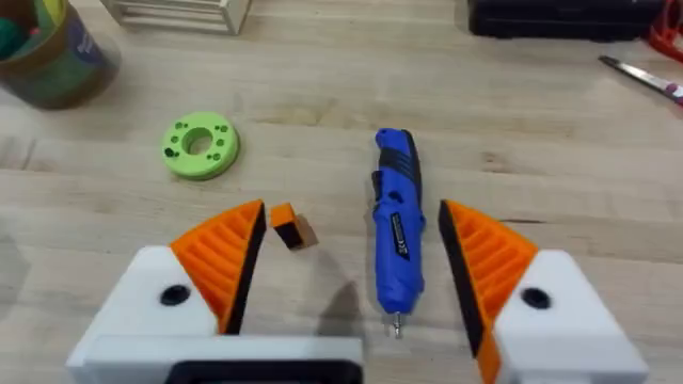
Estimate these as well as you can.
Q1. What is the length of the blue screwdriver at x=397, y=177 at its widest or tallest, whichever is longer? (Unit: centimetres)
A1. 20 cm

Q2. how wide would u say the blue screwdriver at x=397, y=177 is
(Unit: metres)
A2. 0.05 m

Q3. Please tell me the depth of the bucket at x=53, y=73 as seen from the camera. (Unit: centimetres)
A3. 47 cm

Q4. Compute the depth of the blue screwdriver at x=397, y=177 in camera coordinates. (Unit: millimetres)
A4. 423 mm

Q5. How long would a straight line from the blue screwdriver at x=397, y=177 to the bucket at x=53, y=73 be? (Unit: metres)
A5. 0.43 m

